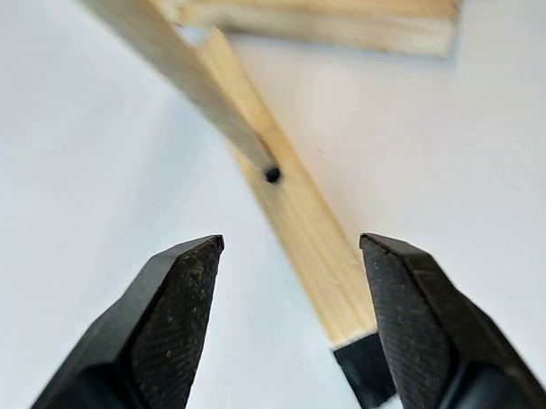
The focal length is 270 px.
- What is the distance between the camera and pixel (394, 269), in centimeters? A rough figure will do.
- 7 centimeters
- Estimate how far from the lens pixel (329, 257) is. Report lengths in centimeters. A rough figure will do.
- 16 centimeters
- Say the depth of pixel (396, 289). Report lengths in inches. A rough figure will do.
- 3 inches
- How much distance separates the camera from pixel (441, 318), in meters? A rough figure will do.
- 0.05 meters
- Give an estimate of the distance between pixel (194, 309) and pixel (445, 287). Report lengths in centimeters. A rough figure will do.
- 6 centimeters
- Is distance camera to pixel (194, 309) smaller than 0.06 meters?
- no
